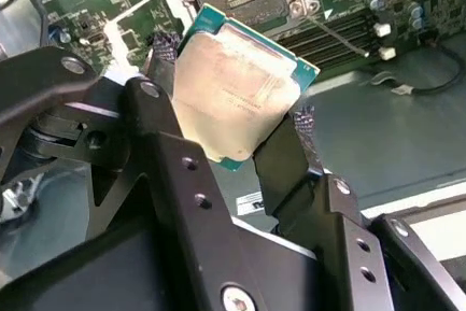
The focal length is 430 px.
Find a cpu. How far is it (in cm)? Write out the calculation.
Position in the image: (238, 86)
Opposite edges: (176, 61), (279, 123)
Size in pixels = sqrt((279 - 176)**2 + (123 - 61)**2) = 120 px
Actual size ~ 4.2 cm
Depth = focal length * actual size / size in pixels = 430 * 4.2 / 120 = 15.1 cm
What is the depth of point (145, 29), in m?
0.324
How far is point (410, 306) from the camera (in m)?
0.097
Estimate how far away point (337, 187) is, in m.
0.120
